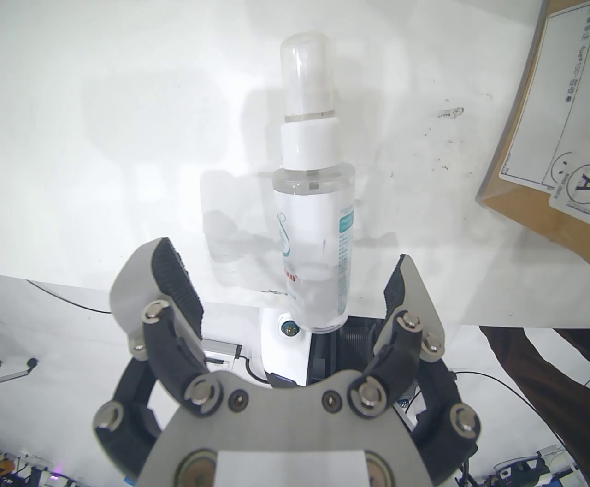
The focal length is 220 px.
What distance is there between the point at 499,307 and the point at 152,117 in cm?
28.2

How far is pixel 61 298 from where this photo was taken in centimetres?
100.5

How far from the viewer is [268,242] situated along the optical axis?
0.146 metres

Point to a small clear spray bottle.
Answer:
[312,222]

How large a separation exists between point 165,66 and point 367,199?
4.85 inches

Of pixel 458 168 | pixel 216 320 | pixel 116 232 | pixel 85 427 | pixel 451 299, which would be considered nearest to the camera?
pixel 458 168

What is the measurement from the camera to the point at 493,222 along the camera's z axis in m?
0.135

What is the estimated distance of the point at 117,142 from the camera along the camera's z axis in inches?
4.50

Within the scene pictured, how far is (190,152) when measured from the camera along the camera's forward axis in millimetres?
117

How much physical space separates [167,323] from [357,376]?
2.63 inches

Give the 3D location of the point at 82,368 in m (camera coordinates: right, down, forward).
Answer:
(-1.275, 0.766, 1.274)

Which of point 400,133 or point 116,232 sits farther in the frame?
point 116,232

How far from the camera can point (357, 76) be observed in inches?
3.87

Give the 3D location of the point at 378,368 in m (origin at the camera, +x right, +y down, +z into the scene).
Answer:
(0.030, 0.040, 0.070)

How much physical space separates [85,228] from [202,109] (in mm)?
115

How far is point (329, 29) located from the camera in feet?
0.293

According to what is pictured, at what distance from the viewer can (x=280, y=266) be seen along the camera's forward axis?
0.511 feet

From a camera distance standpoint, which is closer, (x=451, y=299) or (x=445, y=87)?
(x=445, y=87)
